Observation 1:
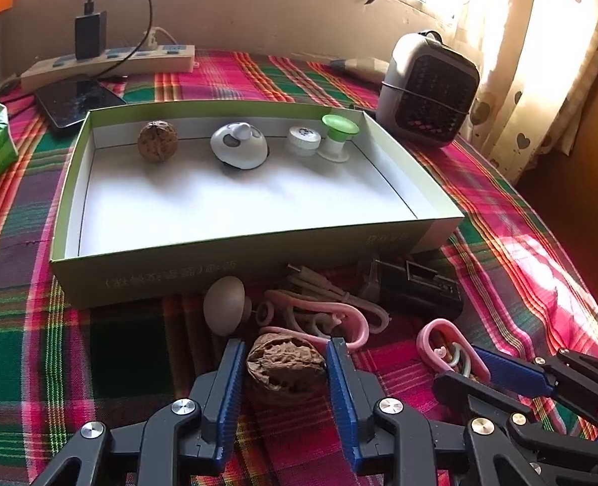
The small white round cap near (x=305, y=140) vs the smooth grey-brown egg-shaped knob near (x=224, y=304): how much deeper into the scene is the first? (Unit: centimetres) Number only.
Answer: 11.3
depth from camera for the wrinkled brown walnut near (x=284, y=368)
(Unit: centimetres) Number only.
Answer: 9.9
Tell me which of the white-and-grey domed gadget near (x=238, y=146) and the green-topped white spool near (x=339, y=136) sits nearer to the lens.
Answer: white-and-grey domed gadget
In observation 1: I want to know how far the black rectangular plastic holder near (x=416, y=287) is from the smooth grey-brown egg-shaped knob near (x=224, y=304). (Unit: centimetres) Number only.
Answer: 10.0
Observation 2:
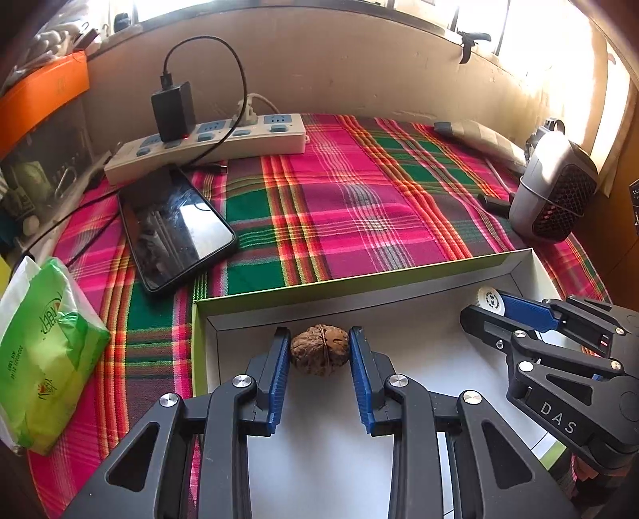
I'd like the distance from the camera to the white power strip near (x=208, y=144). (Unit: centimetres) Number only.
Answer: 21.5
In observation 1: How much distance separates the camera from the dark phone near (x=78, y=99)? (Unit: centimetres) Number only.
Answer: 23.2
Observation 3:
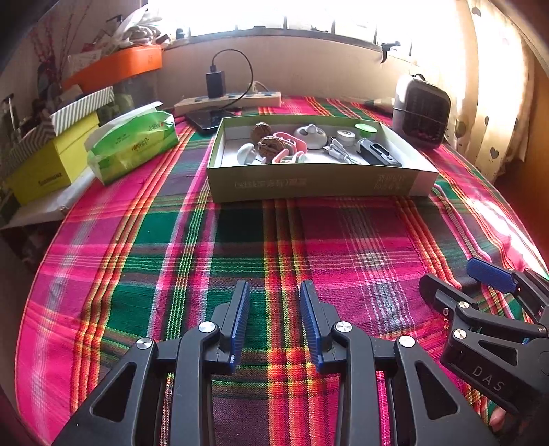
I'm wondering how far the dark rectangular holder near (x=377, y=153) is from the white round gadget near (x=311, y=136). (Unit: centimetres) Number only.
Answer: 8.7
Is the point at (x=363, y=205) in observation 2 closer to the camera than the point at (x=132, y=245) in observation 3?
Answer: No.
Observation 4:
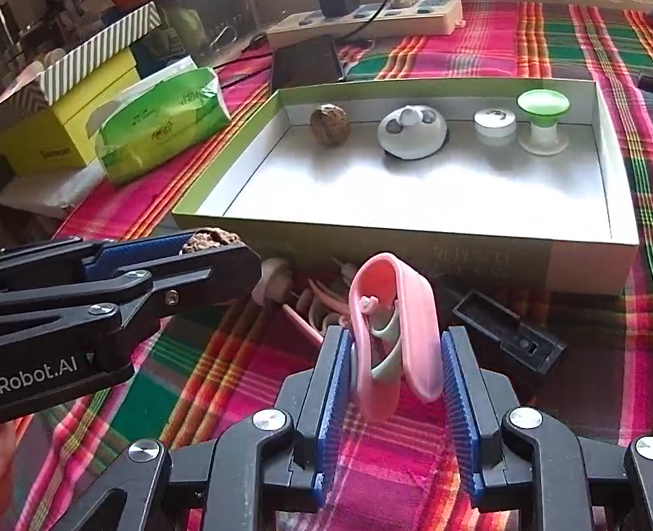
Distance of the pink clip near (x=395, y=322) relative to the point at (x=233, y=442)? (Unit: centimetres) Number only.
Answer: 6.0
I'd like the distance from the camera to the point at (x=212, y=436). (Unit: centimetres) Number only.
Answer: 17.6
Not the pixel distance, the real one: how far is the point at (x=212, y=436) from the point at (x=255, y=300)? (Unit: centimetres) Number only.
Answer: 6.9
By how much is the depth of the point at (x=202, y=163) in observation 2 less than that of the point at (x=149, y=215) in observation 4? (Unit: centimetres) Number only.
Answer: 8.9
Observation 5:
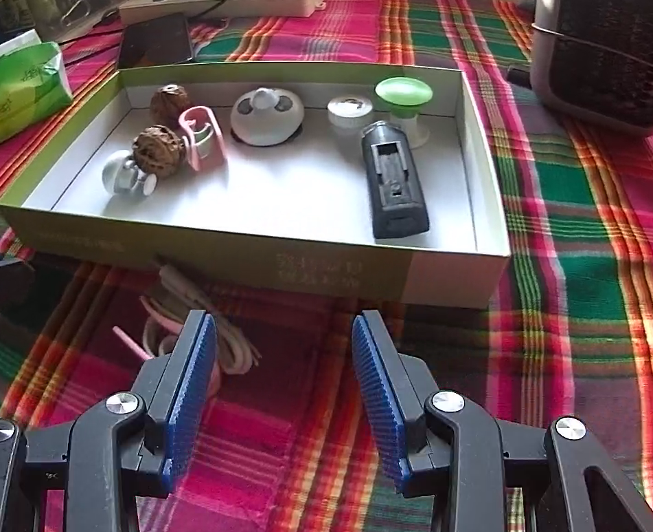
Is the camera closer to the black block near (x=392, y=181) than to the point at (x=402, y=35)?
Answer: Yes.
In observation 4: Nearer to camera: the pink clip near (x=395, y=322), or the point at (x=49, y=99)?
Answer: pink clip near (x=395, y=322)
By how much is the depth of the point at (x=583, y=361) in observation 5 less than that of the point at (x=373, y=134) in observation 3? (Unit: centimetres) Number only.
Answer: 9.4
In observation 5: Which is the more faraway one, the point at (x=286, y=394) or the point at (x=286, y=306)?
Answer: point at (x=286, y=306)
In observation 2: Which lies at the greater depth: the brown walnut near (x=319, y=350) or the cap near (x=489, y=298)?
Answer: cap
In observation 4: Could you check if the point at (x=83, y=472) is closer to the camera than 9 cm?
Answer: No.
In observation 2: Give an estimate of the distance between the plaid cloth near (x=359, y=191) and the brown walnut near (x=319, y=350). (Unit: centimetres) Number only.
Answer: 15.8
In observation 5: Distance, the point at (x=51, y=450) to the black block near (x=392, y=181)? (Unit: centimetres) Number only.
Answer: 16.8
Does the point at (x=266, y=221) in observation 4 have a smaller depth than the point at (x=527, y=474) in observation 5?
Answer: No.
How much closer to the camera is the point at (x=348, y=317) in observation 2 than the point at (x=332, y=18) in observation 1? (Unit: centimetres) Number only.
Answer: 34.9
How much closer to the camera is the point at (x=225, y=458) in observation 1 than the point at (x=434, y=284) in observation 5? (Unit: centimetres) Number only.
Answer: 9.6
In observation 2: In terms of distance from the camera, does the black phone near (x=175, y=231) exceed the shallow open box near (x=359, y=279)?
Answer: Yes.
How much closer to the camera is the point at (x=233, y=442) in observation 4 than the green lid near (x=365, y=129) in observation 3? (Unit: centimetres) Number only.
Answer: 17.1
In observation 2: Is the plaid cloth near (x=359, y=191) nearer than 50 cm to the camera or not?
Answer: Yes.
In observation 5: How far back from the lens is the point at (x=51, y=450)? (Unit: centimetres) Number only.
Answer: 6.5
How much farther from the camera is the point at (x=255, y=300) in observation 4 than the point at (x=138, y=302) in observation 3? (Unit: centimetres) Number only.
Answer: 8.6
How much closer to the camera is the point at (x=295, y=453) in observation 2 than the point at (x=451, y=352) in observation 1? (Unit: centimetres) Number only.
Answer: 4.3
